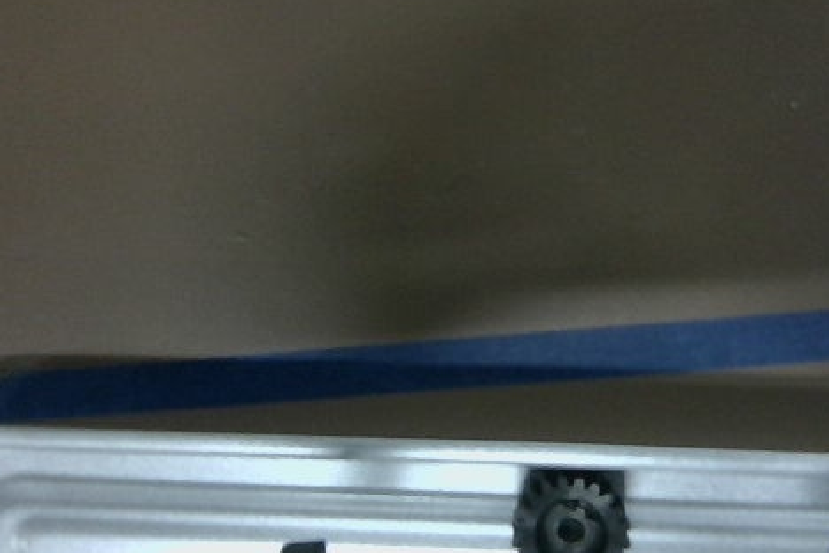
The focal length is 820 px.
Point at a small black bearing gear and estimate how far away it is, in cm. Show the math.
Pixel: (571, 525)
Edge pixels: (514, 532), (626, 532)
Apparent size = 626 - 514 = 112 px
Real size ≈ 2.0 cm
Distance from the camera = focal length * real size / apparent size = 820 * 2.0 / 112 = 14.6 cm
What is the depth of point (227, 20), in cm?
15.2
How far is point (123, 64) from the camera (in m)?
0.155
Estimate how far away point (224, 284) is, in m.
0.160
